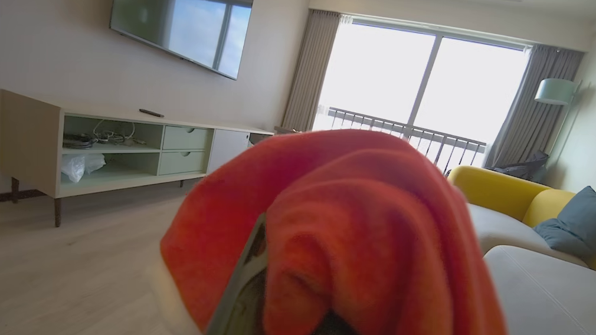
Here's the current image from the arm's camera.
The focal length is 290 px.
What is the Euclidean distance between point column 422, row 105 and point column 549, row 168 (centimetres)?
approx 128.7cm

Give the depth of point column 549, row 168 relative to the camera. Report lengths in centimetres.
Maybe 277.2cm.

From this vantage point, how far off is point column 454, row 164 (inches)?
I'd estimate 127.8in.

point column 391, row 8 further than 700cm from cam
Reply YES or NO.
NO.

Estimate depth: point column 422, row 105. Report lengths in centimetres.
It's roughly 329.5cm from the lens.

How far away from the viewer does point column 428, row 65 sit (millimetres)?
Around 3225mm.

